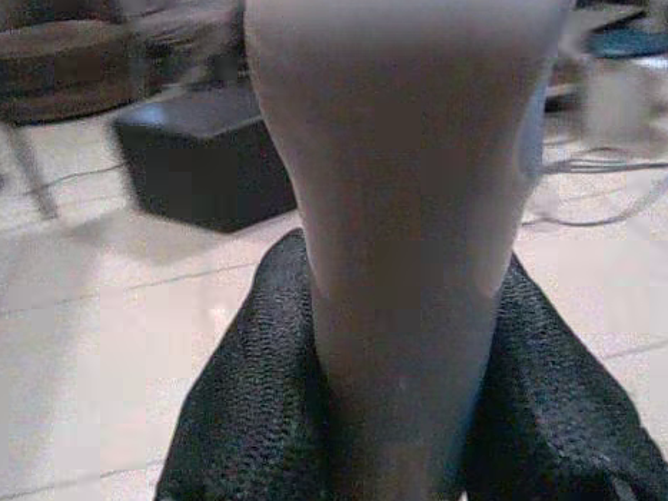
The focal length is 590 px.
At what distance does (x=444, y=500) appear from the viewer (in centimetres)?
7.2

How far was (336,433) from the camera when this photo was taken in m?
0.067

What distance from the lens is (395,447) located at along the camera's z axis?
64mm

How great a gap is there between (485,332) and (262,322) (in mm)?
24

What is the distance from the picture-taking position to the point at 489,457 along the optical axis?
0.207 feet

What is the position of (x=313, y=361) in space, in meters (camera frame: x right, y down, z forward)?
(-0.002, 0.012, 0.062)

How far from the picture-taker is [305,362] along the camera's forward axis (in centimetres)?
6.1

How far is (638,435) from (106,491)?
995 mm

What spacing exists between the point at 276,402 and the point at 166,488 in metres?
0.013

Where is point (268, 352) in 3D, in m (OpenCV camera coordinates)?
(-0.007, 0.011, 0.061)

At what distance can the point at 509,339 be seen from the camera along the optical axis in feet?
0.209

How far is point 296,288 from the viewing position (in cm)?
6.7

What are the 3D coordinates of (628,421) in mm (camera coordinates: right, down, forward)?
(29, 17, 58)

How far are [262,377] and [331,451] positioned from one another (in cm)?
1.5

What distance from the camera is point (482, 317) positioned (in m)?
0.057

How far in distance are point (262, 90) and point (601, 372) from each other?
5.0 centimetres

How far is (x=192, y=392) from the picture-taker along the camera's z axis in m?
0.078
